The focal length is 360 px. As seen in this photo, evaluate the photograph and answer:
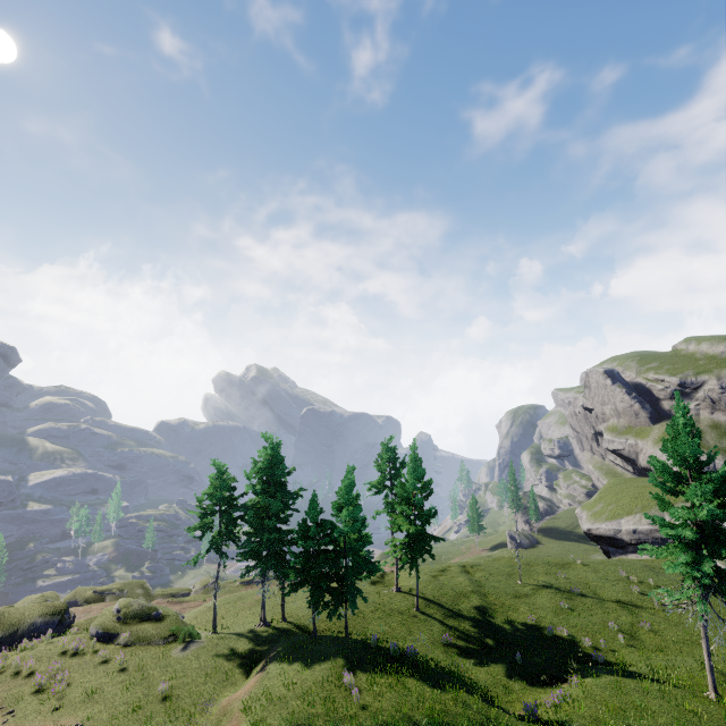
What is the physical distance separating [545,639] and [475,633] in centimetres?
471

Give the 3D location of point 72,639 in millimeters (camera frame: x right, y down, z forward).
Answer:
(-19976, 18964, 24922)

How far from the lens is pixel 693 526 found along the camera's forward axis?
66.1ft

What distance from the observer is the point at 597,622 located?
27719mm

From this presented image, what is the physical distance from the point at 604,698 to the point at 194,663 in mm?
22587

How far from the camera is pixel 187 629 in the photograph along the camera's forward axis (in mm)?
24844

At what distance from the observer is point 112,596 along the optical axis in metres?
50.4

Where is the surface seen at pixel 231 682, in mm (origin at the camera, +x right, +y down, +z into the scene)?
(-7377, 17979, 20438)

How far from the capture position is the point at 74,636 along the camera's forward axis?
25.2m

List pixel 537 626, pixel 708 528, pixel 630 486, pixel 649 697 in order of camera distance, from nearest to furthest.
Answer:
pixel 649 697
pixel 708 528
pixel 537 626
pixel 630 486

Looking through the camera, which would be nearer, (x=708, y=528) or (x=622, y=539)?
(x=708, y=528)

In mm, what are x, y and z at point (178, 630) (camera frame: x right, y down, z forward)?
(-12624, 18295, 24859)

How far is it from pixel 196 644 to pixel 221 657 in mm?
2524

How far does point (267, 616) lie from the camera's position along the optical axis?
2917 centimetres

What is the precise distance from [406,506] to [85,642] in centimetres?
2402

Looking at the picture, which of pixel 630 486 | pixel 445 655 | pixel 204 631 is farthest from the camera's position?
pixel 630 486

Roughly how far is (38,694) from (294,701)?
1573 centimetres

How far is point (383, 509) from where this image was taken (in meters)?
33.5

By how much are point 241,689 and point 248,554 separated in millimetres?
8692

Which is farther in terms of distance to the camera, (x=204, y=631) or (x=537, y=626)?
(x=204, y=631)

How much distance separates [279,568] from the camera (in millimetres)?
25969

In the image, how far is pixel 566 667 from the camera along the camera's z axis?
73.9ft

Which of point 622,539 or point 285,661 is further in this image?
point 622,539
